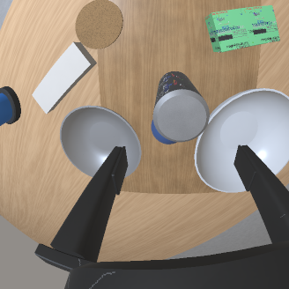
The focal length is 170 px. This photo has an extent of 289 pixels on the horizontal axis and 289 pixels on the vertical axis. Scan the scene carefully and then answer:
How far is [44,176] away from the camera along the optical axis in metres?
0.43

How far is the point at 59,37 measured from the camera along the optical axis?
0.780 feet

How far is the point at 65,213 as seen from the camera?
1.696 feet

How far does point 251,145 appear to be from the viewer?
29.9 centimetres

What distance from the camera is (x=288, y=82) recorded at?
0.747 feet

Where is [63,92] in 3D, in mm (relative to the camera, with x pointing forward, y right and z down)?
(264, -143, -83)

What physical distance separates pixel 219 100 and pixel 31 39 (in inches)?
15.01

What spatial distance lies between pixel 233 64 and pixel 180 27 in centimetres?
10.6

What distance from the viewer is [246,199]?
0.40 m

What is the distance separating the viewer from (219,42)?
0.18 m

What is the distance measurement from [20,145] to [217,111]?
473mm

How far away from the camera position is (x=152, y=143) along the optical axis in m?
0.32

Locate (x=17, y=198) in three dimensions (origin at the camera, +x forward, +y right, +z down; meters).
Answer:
(0.555, -0.517, 0.253)

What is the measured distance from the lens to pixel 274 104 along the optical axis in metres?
0.23

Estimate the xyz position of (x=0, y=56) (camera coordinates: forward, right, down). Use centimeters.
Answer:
(26.7, -35.1, -17.3)
